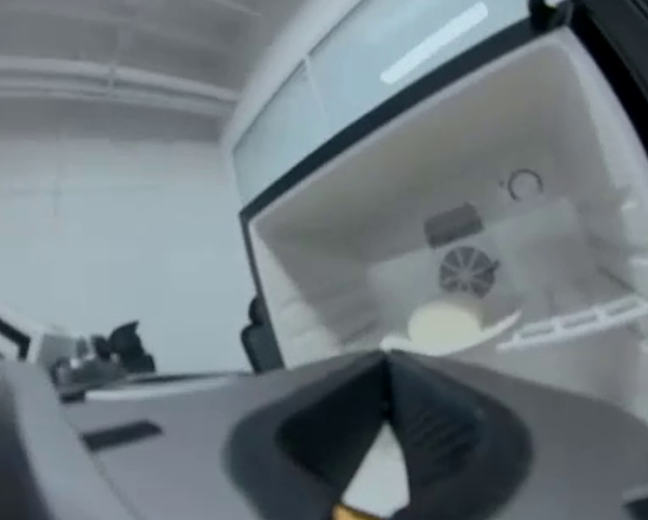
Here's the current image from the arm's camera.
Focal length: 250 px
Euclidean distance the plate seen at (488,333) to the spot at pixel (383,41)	116.5 cm.
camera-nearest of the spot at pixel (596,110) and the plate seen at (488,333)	The spot at pixel (596,110).
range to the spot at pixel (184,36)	156.8 cm.
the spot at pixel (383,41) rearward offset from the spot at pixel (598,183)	70.1 cm.
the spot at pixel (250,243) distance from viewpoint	32.7 cm.
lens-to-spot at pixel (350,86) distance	98.6 cm.
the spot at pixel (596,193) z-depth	12.6 cm.
